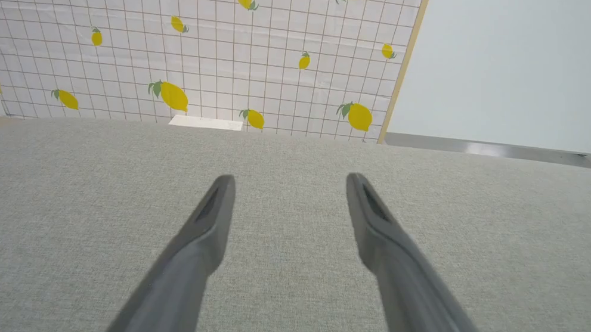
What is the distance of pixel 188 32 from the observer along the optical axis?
31.69 inches

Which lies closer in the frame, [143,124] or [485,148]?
[143,124]

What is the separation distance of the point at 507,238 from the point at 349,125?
2.357ft

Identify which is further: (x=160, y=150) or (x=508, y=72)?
(x=508, y=72)

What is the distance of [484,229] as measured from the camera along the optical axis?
307mm

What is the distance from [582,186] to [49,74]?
1.29 metres

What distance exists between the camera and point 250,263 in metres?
0.23

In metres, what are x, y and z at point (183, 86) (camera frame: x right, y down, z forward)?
(-0.349, -0.249, 0.888)

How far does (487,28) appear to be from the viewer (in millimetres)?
1010

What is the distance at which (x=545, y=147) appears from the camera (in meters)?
1.29

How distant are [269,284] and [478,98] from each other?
1.23 meters

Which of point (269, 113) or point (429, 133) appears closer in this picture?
point (269, 113)

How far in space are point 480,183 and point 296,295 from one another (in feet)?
1.00

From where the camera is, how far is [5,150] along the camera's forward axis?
1.076ft

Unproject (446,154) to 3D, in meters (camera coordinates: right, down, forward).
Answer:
(0.233, -0.019, 0.467)

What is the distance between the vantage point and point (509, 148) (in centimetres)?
128.3

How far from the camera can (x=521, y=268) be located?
0.875 ft

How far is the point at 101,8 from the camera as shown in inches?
29.71

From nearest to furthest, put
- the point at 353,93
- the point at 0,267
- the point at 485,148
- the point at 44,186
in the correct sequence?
the point at 0,267 < the point at 44,186 < the point at 353,93 < the point at 485,148

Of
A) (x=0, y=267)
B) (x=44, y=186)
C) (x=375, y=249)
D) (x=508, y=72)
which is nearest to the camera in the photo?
(x=375, y=249)

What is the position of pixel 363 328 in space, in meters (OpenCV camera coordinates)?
(0.046, 0.110, 0.200)

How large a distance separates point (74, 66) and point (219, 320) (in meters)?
0.98

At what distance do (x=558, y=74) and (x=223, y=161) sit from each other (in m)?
1.35
